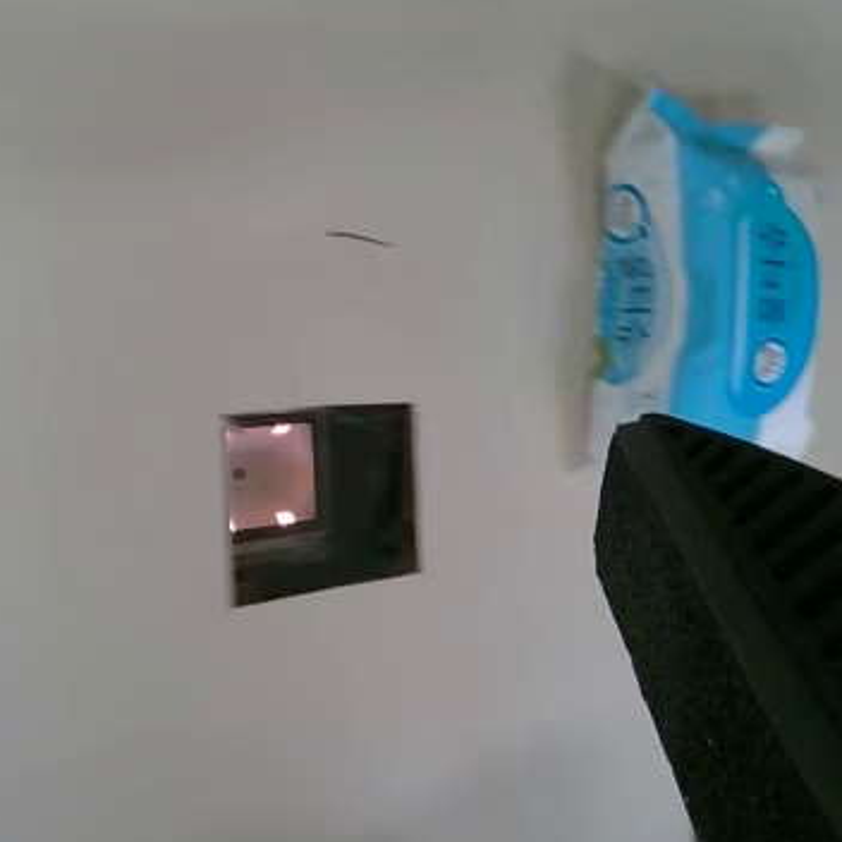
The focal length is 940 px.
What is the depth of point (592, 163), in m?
0.356
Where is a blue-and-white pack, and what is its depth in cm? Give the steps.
Position in the image: (711, 261)
Edges: (601, 273), (816, 284)
Size in pixels = √((816 − 601)² + (284 − 273)²) = 215 px
True size ≈ 7.4 cm
Distance = focal length × true size / size in pixels = 940 × 7.4 / 215 = 32.4 cm
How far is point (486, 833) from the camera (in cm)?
33.7
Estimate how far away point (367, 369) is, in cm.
31.5
